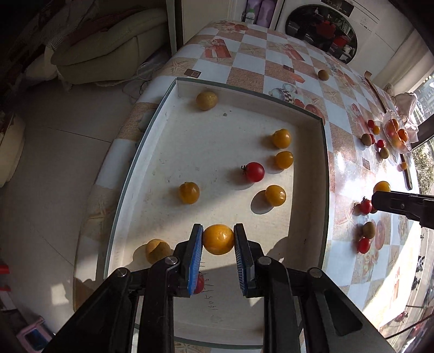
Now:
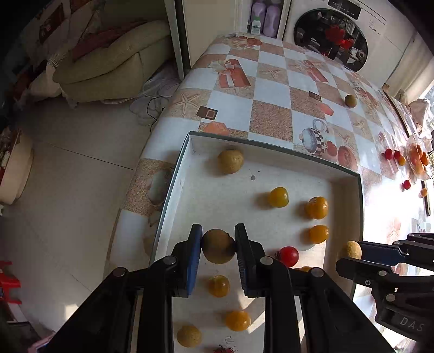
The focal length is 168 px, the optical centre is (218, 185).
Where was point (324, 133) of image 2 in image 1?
[293, 93]
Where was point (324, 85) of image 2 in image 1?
[300, 63]
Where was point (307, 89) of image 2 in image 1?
[282, 63]
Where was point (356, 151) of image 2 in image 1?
[324, 111]
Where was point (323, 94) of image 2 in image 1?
[297, 68]
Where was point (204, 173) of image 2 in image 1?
[185, 110]
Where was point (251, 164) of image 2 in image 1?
[224, 106]
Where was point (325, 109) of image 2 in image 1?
[296, 77]
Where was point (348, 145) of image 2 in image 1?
[317, 105]
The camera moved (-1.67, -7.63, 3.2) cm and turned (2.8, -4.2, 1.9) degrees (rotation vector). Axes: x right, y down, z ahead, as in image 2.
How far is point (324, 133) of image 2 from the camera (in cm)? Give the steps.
Match in image 1: (293, 93)
Lens distortion: too large to triangulate
Depth by eye ≈ 21.0 cm
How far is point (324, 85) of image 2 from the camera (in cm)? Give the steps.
Match in image 1: (300, 63)
Lens distortion: too large to triangulate
Depth by eye ≈ 25.4 cm
